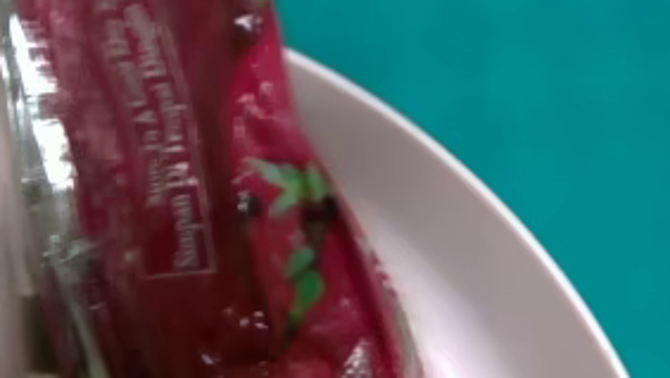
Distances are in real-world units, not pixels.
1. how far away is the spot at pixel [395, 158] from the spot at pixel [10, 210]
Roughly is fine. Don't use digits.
five centimetres
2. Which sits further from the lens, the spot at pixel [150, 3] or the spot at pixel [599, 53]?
the spot at pixel [599, 53]
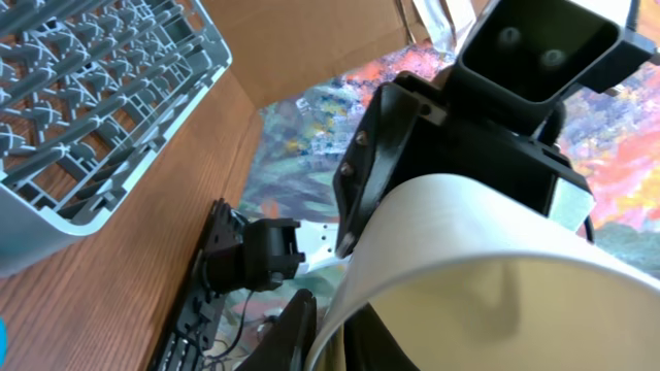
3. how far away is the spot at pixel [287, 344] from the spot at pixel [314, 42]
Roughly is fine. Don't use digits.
eighty-two centimetres
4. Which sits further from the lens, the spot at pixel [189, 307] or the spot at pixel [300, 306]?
the spot at pixel [189, 307]
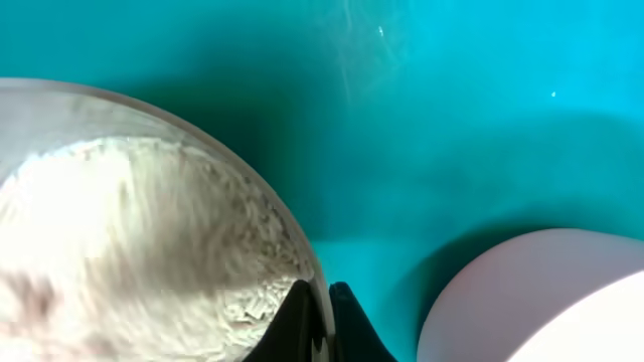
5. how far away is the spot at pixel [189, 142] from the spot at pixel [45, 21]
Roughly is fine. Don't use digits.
five centimetres
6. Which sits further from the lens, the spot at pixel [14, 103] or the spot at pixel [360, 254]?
the spot at pixel [360, 254]
